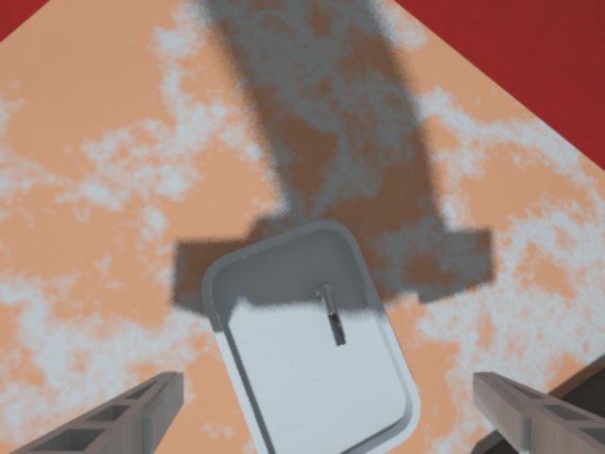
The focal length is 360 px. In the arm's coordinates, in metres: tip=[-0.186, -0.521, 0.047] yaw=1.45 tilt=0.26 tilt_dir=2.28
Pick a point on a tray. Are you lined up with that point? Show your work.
Tray: at (301, 350)
Going straight down, the gripper lands at: (296, 353)
Offset right in the picture ≈ 0.002 m
Offset up in the picture ≈ 0.001 m
Picture right, in the arm's axes = (cos(yaw), sin(yaw)) = (cos(1.45), sin(1.45)) = (0.121, 0.993)
Picture up, in the arm's axes = (-sin(yaw), cos(yaw)) = (-0.993, 0.121)
Move = offset right · picture right + offset up · picture up = 0.002 · (0.121, 0.993) + 0.001 · (-0.993, 0.121) = (-0.001, 0.002) m
Goal = tip + move = (-0.186, -0.521) + (-0.001, 0.002) = (-0.187, -0.519) m
Distance to move = √((-0.001)² + 0.002²) = 0.002 m
Lined up (within 0.02 m)? 0.002 < 0.02, so yes
